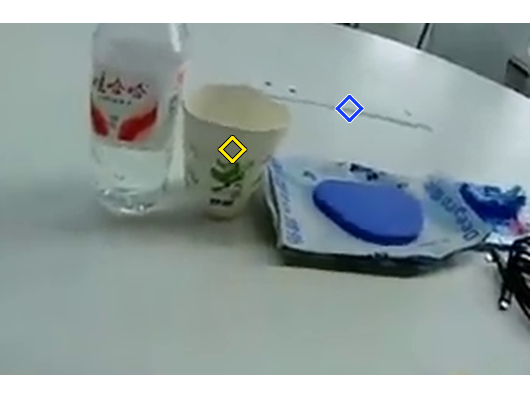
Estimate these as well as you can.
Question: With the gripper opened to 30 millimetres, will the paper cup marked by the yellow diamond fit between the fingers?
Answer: no

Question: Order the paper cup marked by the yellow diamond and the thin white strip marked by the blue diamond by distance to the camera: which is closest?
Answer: the paper cup

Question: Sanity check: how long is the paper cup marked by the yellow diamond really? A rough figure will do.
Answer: roughly 92 millimetres

